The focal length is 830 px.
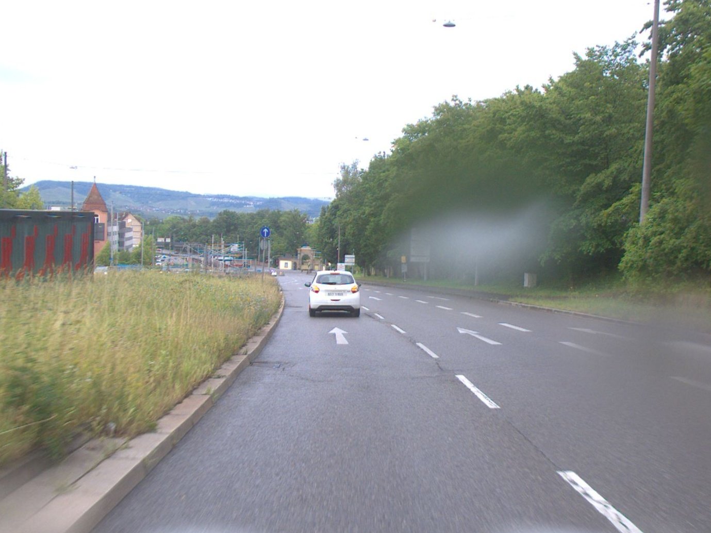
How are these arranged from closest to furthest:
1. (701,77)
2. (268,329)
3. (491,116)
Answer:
(268,329) < (701,77) < (491,116)

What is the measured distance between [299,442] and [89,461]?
2.03 metres

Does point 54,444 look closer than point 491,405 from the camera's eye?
Yes

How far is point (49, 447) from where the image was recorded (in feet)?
19.3

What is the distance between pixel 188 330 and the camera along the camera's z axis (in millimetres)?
12877

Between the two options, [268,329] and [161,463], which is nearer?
[161,463]

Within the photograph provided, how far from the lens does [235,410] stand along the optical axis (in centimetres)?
935

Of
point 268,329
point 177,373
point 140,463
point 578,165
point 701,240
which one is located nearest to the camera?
point 140,463

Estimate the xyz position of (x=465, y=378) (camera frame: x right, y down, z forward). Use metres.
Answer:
(1.64, 1.58, 12.30)

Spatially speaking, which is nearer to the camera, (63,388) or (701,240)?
(63,388)

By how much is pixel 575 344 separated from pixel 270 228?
31297mm

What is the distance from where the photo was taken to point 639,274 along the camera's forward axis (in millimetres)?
28432

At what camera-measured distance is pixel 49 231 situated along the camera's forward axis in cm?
2958

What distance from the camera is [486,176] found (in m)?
51.0

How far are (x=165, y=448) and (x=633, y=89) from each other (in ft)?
134

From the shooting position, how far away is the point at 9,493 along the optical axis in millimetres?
5083

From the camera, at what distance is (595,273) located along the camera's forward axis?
4493 centimetres

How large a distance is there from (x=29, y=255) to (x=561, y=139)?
83.5 ft

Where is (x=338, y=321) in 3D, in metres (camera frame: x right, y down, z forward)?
(-0.51, 1.60, 25.21)

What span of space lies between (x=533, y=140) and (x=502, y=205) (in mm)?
3580

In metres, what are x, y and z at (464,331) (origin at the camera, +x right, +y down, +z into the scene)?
(2.80, 1.60, 21.32)

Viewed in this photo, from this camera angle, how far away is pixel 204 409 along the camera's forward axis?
28.7 ft

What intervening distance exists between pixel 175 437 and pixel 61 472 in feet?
4.77
